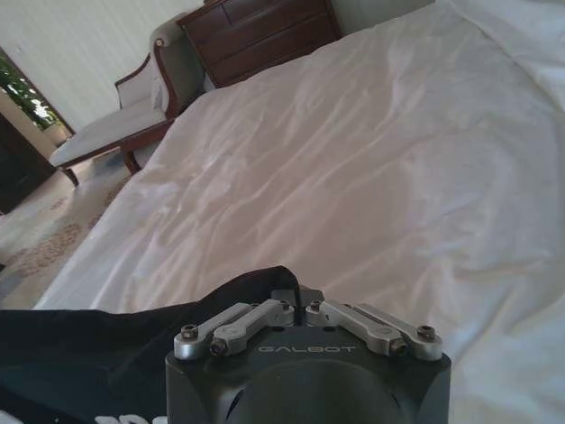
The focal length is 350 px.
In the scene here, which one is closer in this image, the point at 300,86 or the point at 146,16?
the point at 300,86

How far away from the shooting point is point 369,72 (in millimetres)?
985

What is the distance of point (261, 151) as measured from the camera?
888 mm

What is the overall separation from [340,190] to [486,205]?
233mm

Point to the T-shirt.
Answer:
(94,365)

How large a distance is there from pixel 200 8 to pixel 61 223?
83.96 inches

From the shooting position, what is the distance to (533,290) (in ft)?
1.22

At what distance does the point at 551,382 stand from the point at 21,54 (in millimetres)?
4724

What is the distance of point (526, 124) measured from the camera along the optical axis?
56.8 cm

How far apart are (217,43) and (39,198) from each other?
2.81m

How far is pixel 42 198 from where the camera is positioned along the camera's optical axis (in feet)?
12.74

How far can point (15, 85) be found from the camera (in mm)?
4743

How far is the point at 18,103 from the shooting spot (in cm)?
466.9

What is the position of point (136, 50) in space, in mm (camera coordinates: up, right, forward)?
(1570, -1422, 3409)

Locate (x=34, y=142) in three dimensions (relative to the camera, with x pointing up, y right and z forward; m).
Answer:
(0.893, -3.204, 4.489)

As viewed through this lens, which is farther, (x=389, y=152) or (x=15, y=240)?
(x=15, y=240)

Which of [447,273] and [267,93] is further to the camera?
[267,93]

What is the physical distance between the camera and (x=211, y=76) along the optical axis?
2999 mm
